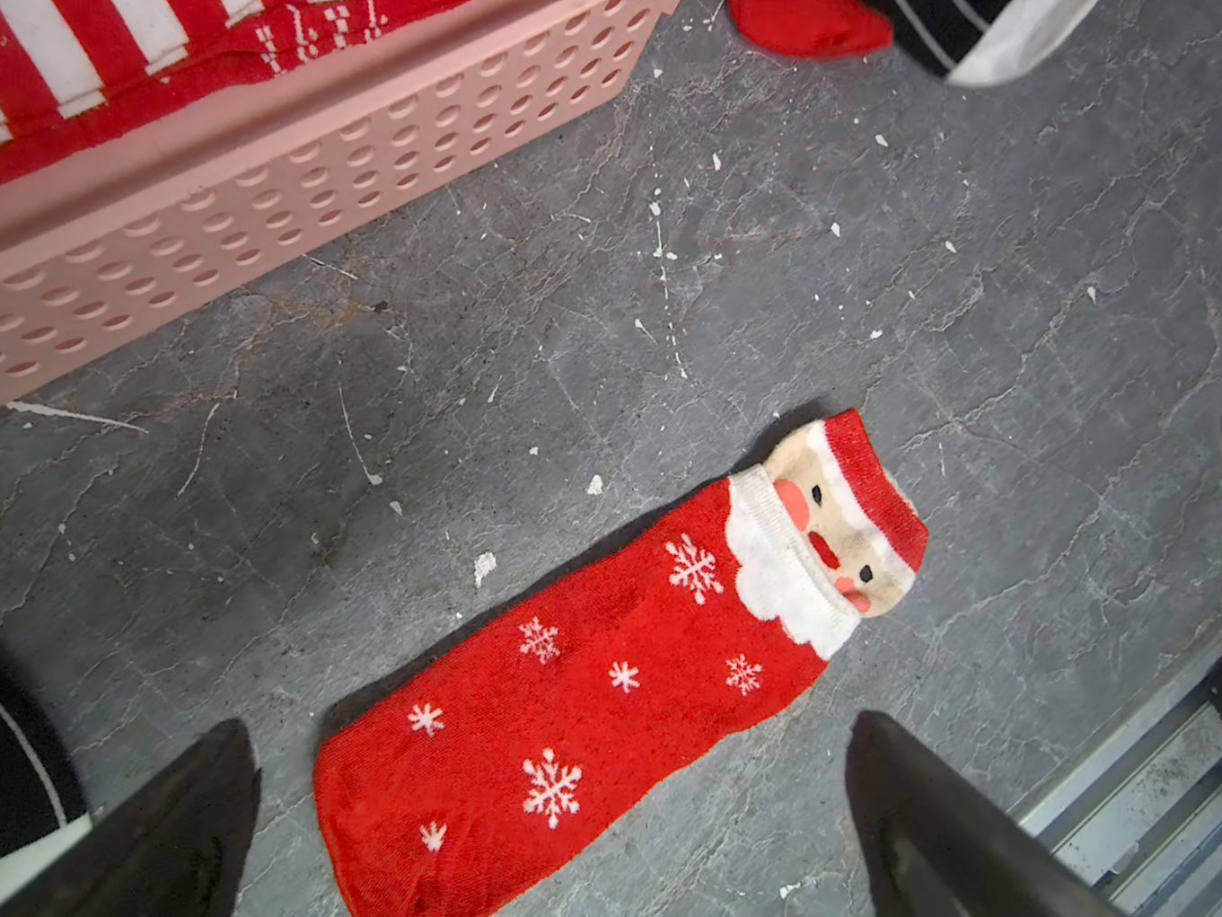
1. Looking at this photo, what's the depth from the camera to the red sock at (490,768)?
about 21.1 centimeters
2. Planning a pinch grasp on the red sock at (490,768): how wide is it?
about 7.8 centimeters
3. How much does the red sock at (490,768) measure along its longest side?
about 24.5 centimeters
